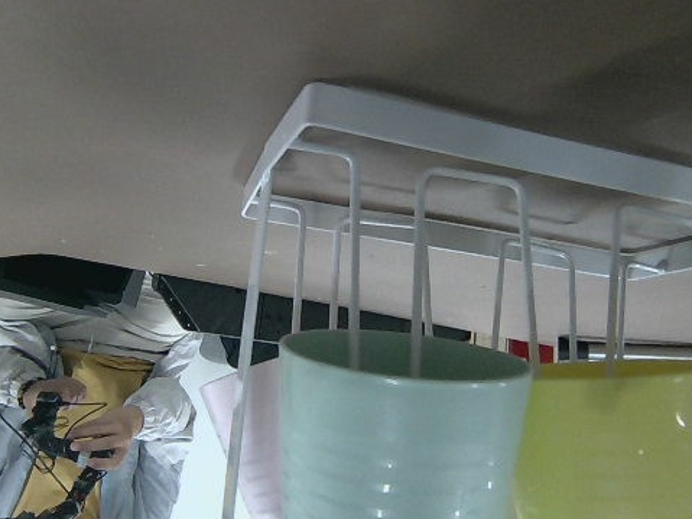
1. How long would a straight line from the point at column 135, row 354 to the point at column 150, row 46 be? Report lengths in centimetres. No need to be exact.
148 centimetres
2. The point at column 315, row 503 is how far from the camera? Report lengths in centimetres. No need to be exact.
18 centimetres
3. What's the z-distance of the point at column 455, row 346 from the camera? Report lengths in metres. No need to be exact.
0.24 metres
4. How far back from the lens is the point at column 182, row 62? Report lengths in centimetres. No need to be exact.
20 centimetres
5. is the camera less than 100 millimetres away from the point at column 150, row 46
no
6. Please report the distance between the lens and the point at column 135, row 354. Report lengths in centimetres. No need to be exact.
158 centimetres
